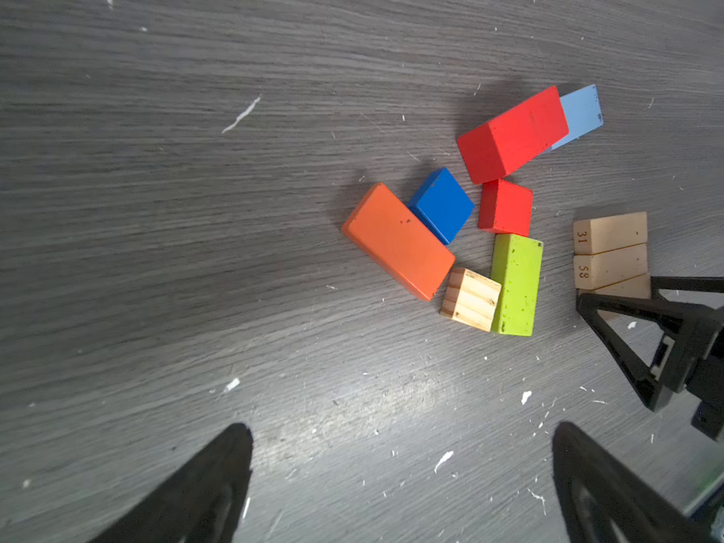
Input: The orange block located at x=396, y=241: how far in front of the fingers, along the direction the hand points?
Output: It's 0.088 meters.
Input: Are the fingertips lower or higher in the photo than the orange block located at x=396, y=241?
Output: In the photo, the fingertips appear lower than the orange block located at x=396, y=241.
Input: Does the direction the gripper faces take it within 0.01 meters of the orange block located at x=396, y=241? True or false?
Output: False.
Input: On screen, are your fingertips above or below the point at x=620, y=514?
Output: The fingertips appear above the point at x=620, y=514 in the photo.
